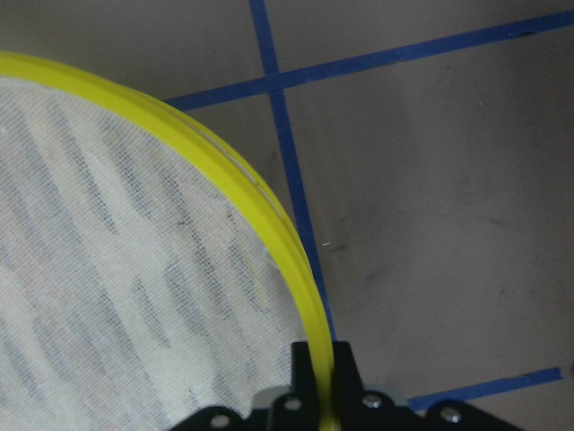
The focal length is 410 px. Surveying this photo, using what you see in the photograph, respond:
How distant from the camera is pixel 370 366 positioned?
286mm

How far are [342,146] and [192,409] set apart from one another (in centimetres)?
17.9

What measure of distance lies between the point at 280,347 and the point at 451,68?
21.2cm

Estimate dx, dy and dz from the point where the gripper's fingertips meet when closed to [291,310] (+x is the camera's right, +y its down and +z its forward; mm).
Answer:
(-11, -19, 14)

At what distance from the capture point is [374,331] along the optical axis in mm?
284

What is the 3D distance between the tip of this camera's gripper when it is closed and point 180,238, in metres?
0.08

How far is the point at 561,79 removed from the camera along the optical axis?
274mm

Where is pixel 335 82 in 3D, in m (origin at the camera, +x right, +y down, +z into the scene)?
(0.029, -0.086, 0.274)

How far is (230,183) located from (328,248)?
0.16m

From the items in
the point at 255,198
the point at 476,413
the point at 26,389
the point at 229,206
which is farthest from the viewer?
the point at 26,389

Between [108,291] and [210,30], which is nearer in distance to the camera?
[108,291]

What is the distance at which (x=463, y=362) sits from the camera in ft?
0.94

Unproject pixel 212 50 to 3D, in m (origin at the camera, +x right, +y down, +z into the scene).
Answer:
(-0.053, -0.107, 0.273)

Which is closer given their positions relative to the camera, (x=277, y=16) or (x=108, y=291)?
(x=108, y=291)

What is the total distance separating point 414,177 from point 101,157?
0.19 metres

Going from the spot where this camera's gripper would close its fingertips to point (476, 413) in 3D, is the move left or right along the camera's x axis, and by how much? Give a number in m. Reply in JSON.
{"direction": "right", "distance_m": 0.036}

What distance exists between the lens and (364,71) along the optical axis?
274 mm

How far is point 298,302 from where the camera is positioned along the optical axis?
140 millimetres

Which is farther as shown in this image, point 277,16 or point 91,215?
point 277,16

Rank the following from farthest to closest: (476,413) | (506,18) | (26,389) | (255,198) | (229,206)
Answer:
(506,18) → (26,389) → (229,206) → (255,198) → (476,413)

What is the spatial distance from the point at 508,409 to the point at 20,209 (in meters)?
0.32

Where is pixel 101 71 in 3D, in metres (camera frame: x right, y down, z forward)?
(-0.126, -0.094, 0.274)

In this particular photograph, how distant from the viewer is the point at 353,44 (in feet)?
0.90

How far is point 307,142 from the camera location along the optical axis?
0.28 metres

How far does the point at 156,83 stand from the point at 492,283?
263 mm

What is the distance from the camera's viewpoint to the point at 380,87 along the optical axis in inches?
10.81

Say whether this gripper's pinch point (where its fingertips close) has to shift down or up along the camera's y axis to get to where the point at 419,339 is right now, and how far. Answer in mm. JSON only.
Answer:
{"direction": "down", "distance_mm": 27}
